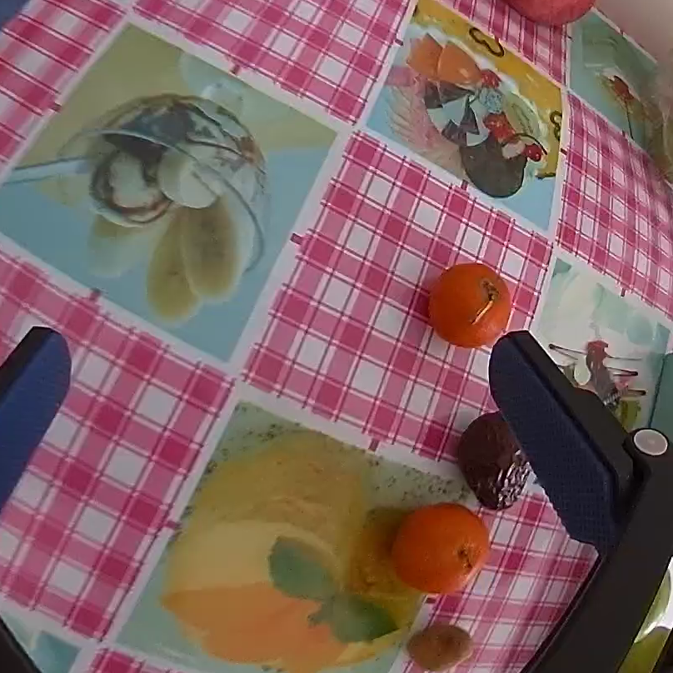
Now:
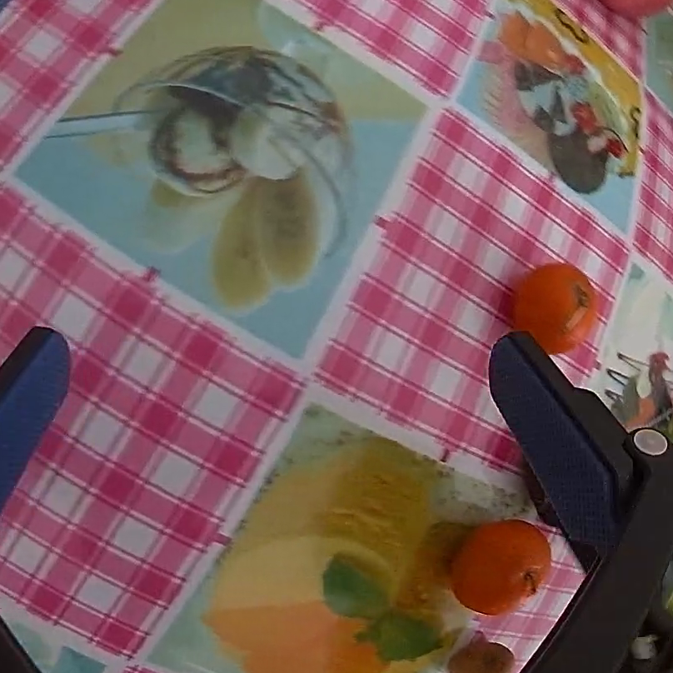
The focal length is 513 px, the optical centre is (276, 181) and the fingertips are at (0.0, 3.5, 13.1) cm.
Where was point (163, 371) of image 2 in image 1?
[110, 377]
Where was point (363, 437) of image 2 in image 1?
[292, 430]
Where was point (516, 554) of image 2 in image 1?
[453, 535]
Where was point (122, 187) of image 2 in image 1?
[69, 223]
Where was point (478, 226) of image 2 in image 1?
[391, 236]
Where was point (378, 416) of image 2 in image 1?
[304, 409]
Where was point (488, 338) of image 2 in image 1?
[407, 337]
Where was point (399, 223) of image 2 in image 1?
[313, 239]
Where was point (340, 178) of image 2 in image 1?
[256, 203]
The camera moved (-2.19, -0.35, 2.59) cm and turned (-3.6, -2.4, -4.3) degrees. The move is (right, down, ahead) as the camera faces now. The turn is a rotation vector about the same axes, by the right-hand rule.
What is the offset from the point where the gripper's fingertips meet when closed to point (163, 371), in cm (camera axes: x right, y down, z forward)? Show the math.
Match in image 1: (110, 377)
Lens distortion: too large to triangulate
Depth: about 14.4 cm
Right of the camera: about -3.4 cm
Down from the camera: about 5.7 cm
From the fingertips = (right, down, depth) - fingertips = (-3.4, 5.7, 14.4) - (0.0, 3.5, 13.1) = (-3.4, 2.2, 1.3) cm
If I closed now, would that point be between the fingertips? no
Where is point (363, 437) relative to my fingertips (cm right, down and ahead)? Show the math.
Match in image 1: (292, 430)
Lens distortion: too large to triangulate
Depth: about 15.2 cm
Right of the camera: about 2.9 cm
Down from the camera: about 8.4 cm
From the fingertips = (right, down, depth) - fingertips = (2.9, 8.4, 15.2) - (0.0, 3.5, 13.1) = (2.9, 4.9, 2.1) cm
If I closed now, would that point be between the fingertips? no
